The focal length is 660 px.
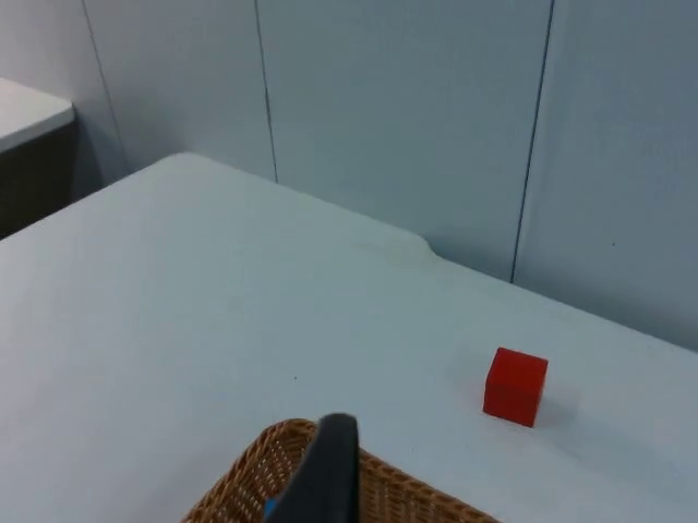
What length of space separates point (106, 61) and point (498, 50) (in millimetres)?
711

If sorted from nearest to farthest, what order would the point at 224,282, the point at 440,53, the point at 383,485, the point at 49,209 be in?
the point at 383,485 → the point at 440,53 → the point at 224,282 → the point at 49,209

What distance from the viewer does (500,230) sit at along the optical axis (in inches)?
32.78

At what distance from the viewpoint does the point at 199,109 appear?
104.8cm

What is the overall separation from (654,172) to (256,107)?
0.549 metres

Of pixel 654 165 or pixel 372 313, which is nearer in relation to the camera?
pixel 654 165

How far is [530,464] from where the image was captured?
611 millimetres

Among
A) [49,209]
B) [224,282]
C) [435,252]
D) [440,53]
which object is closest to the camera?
[440,53]

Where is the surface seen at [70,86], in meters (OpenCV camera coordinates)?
(-0.507, -0.356, 1.228)

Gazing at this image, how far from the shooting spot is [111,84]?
1.148 metres

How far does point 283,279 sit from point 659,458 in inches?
18.27

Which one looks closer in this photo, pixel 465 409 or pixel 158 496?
pixel 158 496

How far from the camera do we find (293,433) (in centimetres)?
56.4

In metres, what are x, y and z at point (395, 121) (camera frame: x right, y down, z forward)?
(0.060, -0.200, 0.836)

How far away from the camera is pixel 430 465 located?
611 mm

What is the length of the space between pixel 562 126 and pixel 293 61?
366 mm

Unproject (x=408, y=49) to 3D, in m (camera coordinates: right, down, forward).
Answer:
(0.070, -0.266, 0.767)

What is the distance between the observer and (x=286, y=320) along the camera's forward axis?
781 millimetres

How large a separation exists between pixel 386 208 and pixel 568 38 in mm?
345

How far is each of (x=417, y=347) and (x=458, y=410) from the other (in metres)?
0.100

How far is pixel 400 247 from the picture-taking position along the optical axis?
0.899m

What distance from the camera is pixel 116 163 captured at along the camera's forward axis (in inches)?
50.52

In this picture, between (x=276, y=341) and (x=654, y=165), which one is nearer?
(x=654, y=165)
